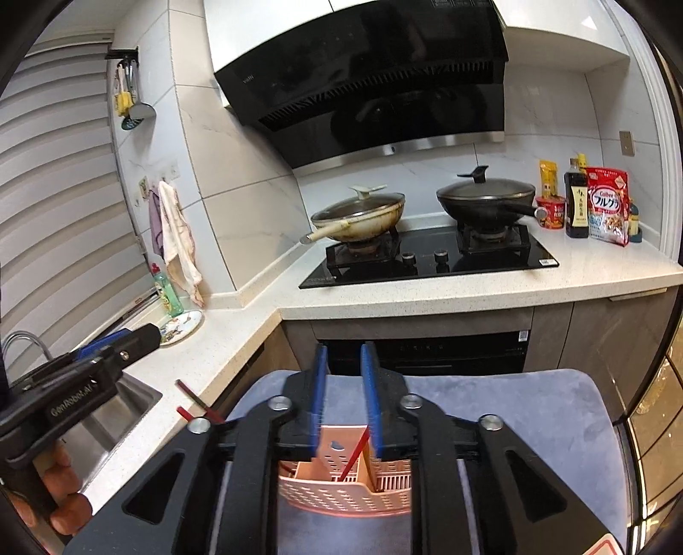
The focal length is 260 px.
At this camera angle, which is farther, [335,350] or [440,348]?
[335,350]

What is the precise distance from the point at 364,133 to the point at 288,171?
39.7cm

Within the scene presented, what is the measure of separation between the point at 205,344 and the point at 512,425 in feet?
2.348

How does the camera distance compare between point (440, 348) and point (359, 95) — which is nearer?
point (440, 348)

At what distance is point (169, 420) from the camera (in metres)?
0.390

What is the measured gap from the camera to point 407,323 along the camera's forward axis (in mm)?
634

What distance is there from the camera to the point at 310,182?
114.1 centimetres

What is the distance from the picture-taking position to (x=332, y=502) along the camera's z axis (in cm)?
22.6

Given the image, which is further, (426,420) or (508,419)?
(508,419)

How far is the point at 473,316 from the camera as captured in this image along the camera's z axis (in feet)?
1.868

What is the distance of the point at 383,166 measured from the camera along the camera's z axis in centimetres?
101.2

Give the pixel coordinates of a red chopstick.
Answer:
(357, 453)

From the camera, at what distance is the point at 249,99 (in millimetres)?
683

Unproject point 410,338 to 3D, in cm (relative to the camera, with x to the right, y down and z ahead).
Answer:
(17.2, 13.2, 65.8)

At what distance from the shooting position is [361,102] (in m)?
0.758

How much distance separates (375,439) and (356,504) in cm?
25.7

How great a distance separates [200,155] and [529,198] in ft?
3.124

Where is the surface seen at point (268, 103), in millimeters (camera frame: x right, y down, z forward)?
(-246, -606, 697)
